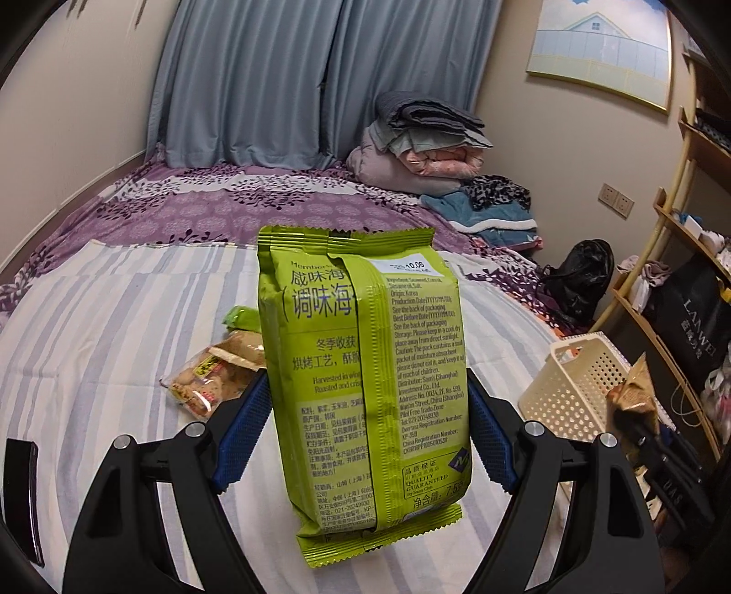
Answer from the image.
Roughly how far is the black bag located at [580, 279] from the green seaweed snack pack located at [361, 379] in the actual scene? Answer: 103.3 centimetres.
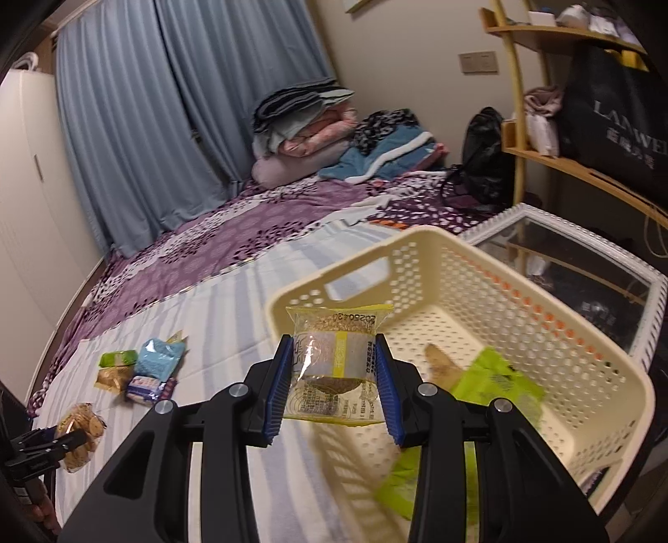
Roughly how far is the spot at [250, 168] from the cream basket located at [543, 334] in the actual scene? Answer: 170.5 centimetres.
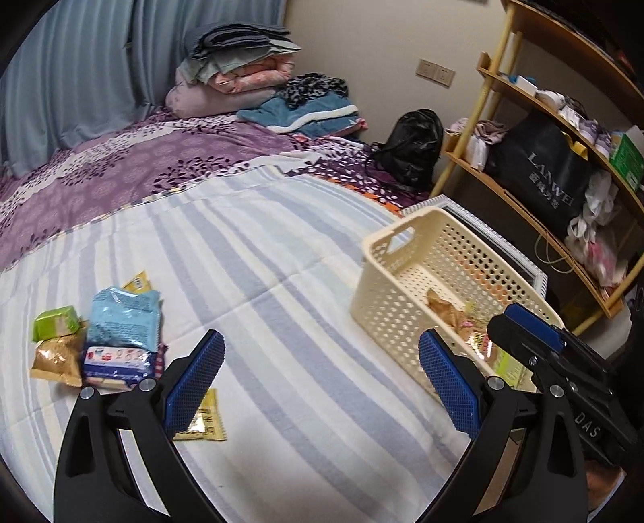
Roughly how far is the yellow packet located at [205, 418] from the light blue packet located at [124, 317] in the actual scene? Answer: 13.7 centimetres.
